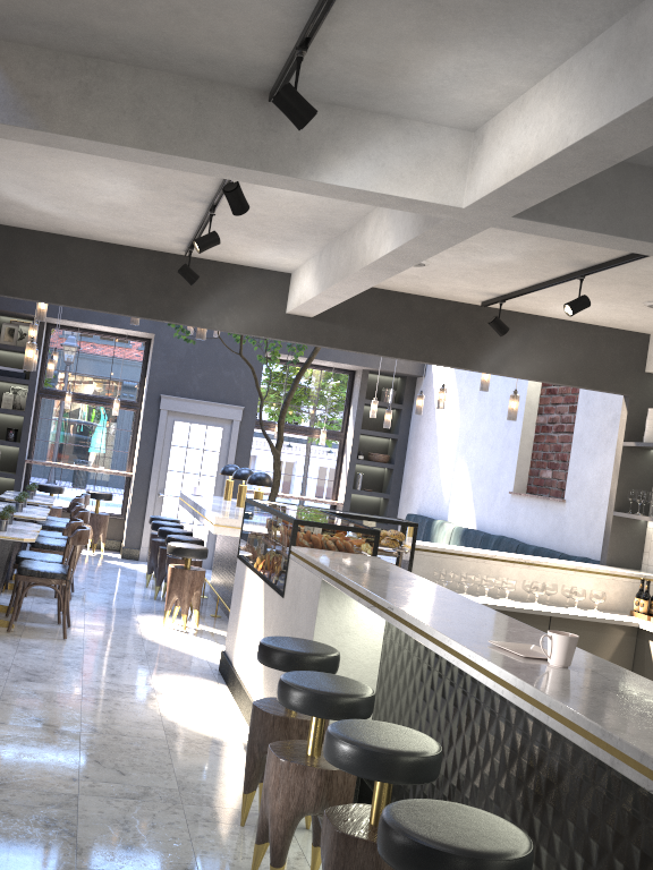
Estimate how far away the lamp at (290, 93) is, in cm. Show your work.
Opposite edges: (300, 55), (299, 130)
True size ≈ 24.5 cm
Size in pixels = √((300 − 299)² + (130 − 55)²) = 75 px
Focal length ≈ 1010 px
Distance from the camera = focal length × true size / size in pixels = 1010 × 24.5 / 75 = 329.9 cm
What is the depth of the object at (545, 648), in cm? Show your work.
Opposite edges: (490, 640), (572, 660)
True size ≈ 25.6 cm
Size in pixels = √((572 − 490)² + (660 − 640)²) = 84 px
Distance from the camera = focal length × true size / size in pixels = 1010 × 25.6 / 84 = 307.8 cm
